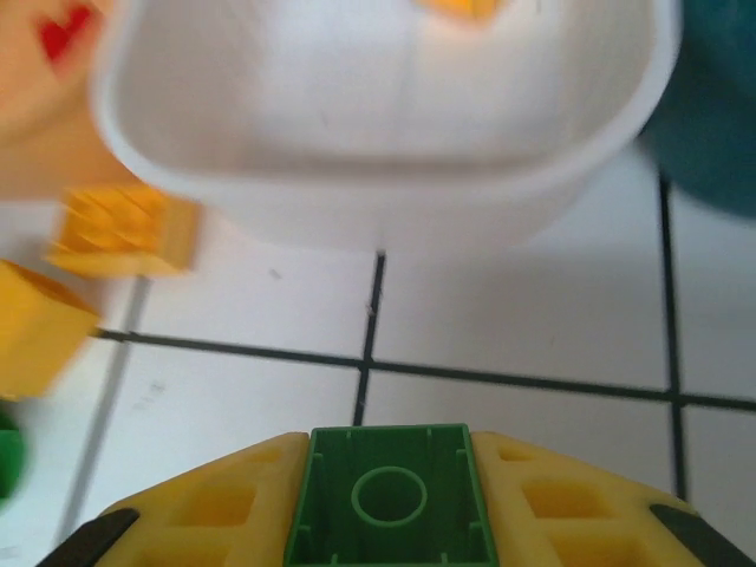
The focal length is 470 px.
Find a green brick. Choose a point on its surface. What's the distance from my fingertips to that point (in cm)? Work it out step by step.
Where the fingertips would meet: at (387, 460), depth ≈ 9.3 cm
Green brick: at (392, 496), depth ≈ 8.2 cm
Ahead = object depth - fingertip depth = 8.2 - 9.3 = -1.1 cm
Right of the fingertips ≈ 0.1 cm
Down from the fingertips ≈ 0.2 cm
Distance = √(ahead² + right² + down²) = √((-1.1)² + 0.1² + 0.2²) = 1.1 cm
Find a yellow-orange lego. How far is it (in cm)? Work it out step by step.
Pixel: (122, 229)
Edge pixels: (60, 230), (196, 230)
Span in the image = 196 - 60 = 136 px
Real span ≈ 5.1 cm
Distance = focal length · real span / span in the image = 470 · 5.1 / 136 = 17.6 cm
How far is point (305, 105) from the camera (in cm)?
20.5
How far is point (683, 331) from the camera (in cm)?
15.0
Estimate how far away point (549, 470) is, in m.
0.072
